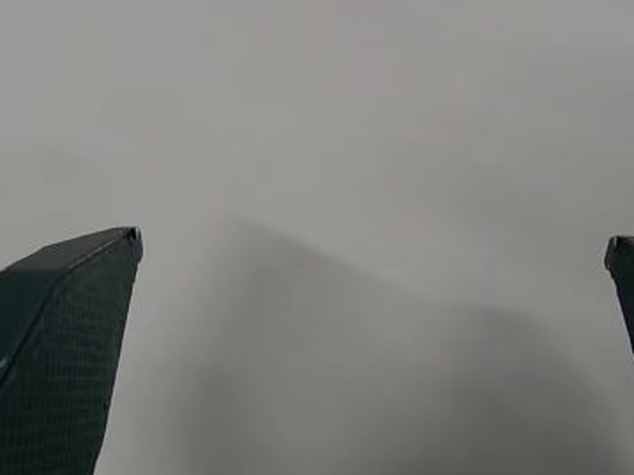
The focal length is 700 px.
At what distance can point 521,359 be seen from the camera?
0.108 meters

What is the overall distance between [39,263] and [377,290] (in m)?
0.061

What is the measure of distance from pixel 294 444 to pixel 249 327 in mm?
23

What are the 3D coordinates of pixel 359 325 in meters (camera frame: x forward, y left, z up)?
(0.117, -0.007, -0.015)

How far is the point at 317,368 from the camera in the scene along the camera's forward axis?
11.2cm

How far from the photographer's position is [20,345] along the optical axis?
2.53 inches

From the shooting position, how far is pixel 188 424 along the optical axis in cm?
10.6

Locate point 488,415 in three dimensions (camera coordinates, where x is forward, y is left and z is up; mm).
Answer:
(103, -25, -26)

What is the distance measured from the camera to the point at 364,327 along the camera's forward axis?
11.7 cm

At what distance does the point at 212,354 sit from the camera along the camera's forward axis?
0.377ft

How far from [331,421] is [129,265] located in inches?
1.49

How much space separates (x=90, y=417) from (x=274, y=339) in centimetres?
4.1

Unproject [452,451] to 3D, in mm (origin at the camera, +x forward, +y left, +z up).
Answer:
(100, -19, -31)

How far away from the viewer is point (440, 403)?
106 mm

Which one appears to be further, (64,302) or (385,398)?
(385,398)

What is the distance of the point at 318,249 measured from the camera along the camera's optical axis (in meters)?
0.130

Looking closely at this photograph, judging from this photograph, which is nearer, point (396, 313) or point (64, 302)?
point (64, 302)

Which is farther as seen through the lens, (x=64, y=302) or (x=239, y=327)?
(x=239, y=327)

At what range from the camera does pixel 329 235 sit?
0.132m

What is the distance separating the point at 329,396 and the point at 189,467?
0.023m
